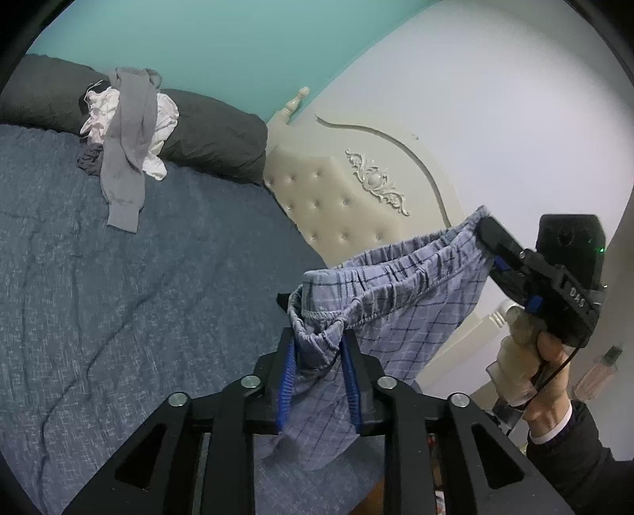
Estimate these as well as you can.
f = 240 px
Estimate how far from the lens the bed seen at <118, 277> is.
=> The bed seen at <118, 277> sits about 0.335 m away.
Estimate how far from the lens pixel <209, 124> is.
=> Pixel <209, 124> sits about 0.742 m away.
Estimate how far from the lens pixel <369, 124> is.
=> Pixel <369, 124> sits about 0.876 m away.
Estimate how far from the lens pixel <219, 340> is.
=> Pixel <219, 340> sits about 0.433 m away.
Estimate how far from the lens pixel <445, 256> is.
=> Pixel <445, 256> sits about 0.134 m away.
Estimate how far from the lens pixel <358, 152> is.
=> Pixel <358, 152> sits about 0.911 m away.
